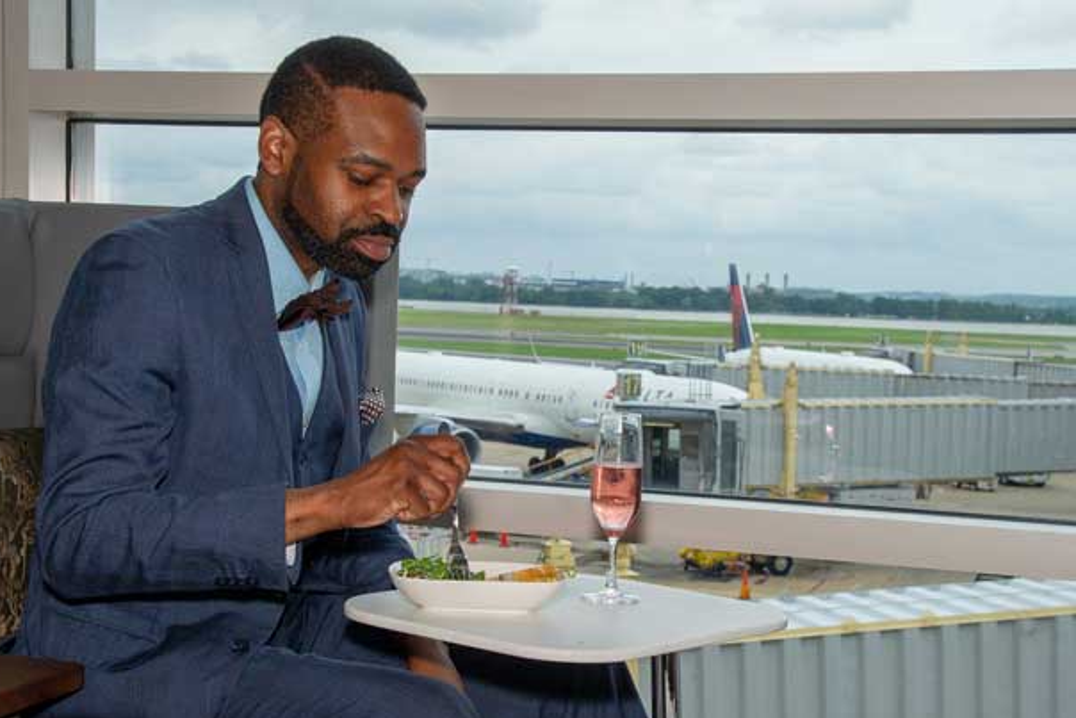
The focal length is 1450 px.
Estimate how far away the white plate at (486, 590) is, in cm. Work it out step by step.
Edges: (394, 587), (561, 587)
True span ≈ 20.6 cm
Span in pixels = 561 − 394 = 167 px
Distance = focal length × true span / span in pixels = 1450 × 20.6 / 167 = 178.9 cm
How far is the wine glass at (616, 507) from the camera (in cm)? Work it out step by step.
Edges: (619, 411), (610, 605)
True span ≈ 25.9 cm
Span in pixels = √((619 − 610)² + (605 − 411)²) = 194 px
Distance = focal length × true span / span in pixels = 1450 × 25.9 / 194 = 193.6 cm
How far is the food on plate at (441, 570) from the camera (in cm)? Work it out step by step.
Edges: (397, 567), (485, 572)
True span ≈ 11.1 cm
Span in pixels = √((485 − 397)² + (572 − 567)²) = 88 px
Distance = focal length × true span / span in pixels = 1450 × 11.1 / 88 = 182.9 cm
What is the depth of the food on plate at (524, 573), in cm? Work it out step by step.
Edges: (495, 576), (563, 576)
True span ≈ 8.8 cm
Span in pixels = 563 − 495 = 68 px
Distance = focal length × true span / span in pixels = 1450 × 8.8 / 68 = 187.6 cm
